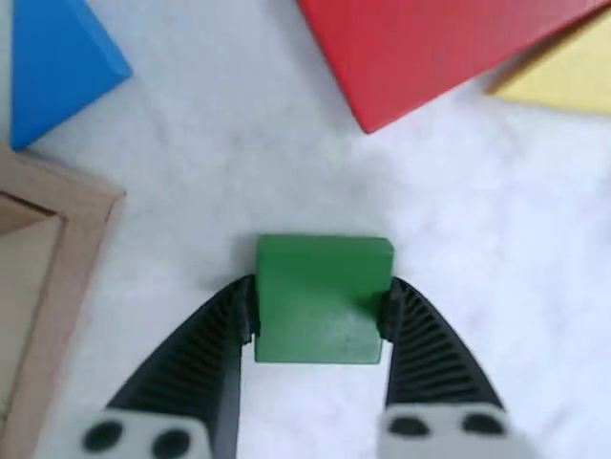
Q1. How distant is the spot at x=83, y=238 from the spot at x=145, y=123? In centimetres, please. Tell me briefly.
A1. Estimated: 3.3 cm.

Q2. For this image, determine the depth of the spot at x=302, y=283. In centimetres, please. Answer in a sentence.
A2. The camera is 11.5 cm from the spot at x=302, y=283.

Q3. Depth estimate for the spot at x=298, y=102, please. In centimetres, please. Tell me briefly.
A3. 11.2 cm.

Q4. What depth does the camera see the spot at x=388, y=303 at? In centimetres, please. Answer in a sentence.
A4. It's roughly 11.1 cm from the lens.

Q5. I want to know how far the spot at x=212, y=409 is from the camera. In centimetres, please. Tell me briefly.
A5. Maybe 8.2 cm.

